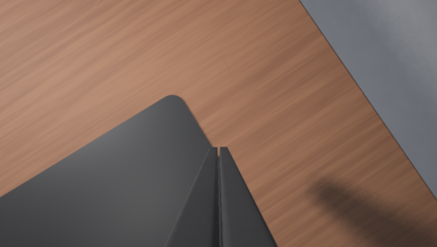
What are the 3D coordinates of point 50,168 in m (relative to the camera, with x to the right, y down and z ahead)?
(-0.121, 0.033, 0.179)

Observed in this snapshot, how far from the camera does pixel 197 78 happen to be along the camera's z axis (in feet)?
0.598

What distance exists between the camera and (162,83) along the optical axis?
7.16 inches

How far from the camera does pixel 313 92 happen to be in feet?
0.596

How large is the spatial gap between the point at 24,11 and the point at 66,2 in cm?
3.1

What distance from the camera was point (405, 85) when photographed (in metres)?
1.038

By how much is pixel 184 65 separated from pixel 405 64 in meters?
1.207

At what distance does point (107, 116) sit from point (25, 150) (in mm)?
64

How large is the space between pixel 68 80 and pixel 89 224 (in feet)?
0.348

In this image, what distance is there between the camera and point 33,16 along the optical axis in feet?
0.604

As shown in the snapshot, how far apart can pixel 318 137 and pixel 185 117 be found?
98mm

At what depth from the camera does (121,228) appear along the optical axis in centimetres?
17.7

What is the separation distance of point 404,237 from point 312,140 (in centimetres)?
9.6

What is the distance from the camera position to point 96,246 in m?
0.176

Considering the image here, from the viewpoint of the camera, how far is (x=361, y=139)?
0.591 ft

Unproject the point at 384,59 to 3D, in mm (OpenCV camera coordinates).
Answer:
(710, -274, 1043)

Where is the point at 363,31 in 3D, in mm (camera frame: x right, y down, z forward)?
(623, -398, 1048)

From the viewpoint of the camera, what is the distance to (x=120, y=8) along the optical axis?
184 millimetres
